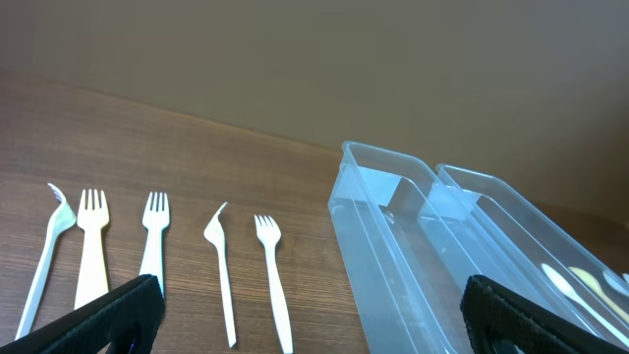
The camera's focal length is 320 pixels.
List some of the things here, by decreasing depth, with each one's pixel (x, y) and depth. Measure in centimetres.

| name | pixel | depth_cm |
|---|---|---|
| clear plastic bin | [519, 226] | 46.6 |
| clear plastic bin | [409, 245] | 45.3 |
| white plastic fork | [268, 232] | 37.7 |
| white plastic fork | [213, 232] | 35.0 |
| white plastic fork | [156, 214] | 34.4 |
| white plastic fork | [92, 215] | 31.6 |
| white plastic fork | [63, 218] | 30.2 |

